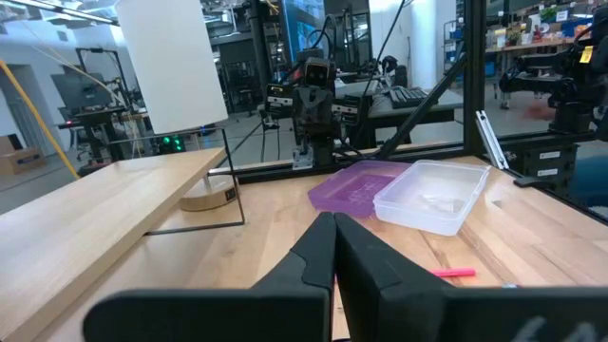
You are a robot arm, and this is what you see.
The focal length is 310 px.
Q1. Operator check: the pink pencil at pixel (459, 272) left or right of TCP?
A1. right

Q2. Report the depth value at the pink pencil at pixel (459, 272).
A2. 353 mm or so.

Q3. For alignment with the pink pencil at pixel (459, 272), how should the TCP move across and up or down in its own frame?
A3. It's 166 mm to the right and 172 mm down.

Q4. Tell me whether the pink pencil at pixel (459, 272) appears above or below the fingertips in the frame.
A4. In the frame, the pink pencil at pixel (459, 272) is below the fingertips.

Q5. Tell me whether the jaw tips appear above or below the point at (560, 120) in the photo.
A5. In the photo, the jaw tips are below the point at (560, 120).

